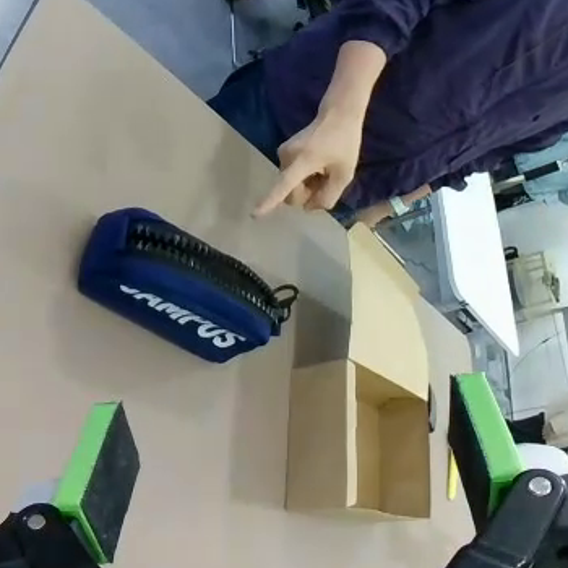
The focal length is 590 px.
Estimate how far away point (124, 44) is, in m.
0.650
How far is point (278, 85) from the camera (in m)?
0.913
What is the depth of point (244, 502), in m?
0.602
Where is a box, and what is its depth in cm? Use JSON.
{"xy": [346, 400], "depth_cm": 67.7}
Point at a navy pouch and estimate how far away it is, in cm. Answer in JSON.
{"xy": [146, 270], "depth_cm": 48.3}
